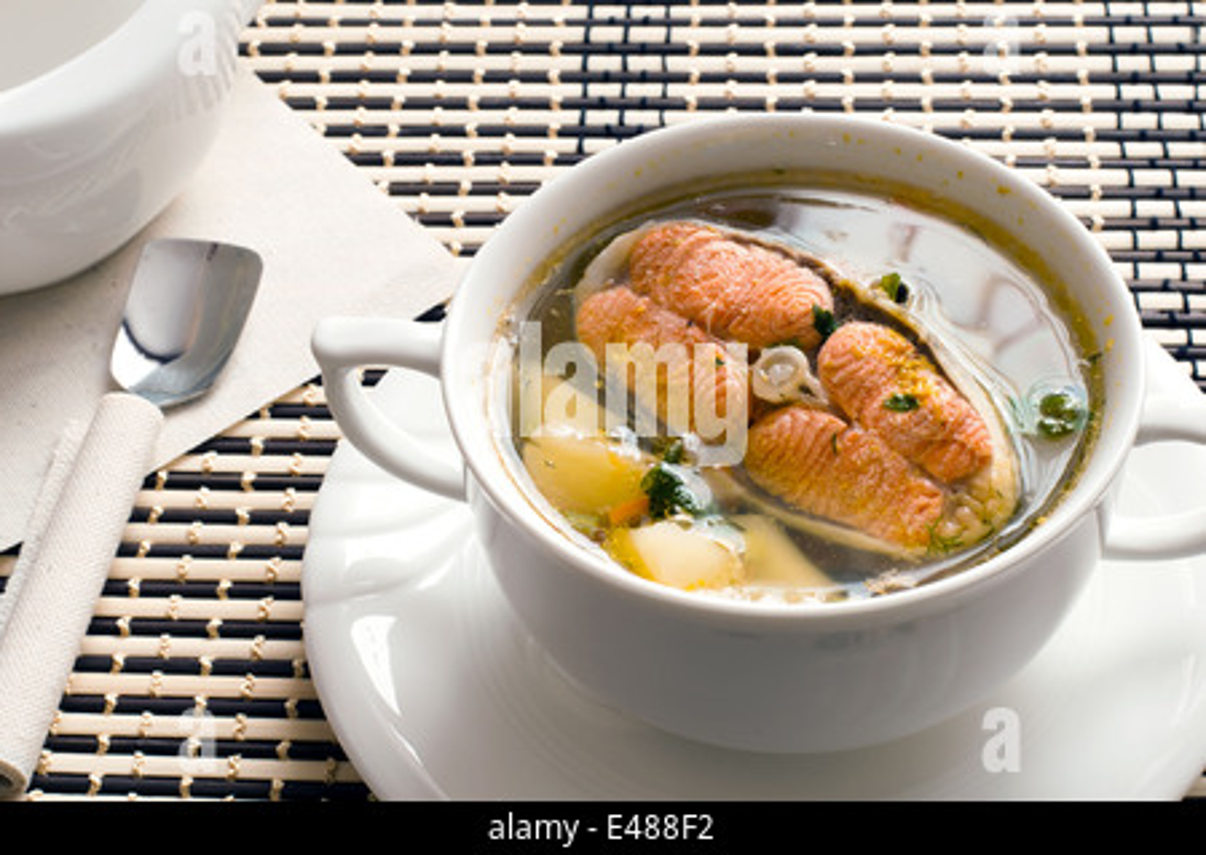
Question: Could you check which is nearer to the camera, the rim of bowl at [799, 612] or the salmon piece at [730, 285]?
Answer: The rim of bowl

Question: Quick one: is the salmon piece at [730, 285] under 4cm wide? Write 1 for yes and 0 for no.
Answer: 1

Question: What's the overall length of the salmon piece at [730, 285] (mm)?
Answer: 36mm

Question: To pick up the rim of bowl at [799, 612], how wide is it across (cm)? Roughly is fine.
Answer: 11cm

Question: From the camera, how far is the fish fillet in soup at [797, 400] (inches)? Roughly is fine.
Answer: 16in

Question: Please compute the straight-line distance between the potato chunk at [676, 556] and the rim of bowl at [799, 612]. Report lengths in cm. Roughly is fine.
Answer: 3cm

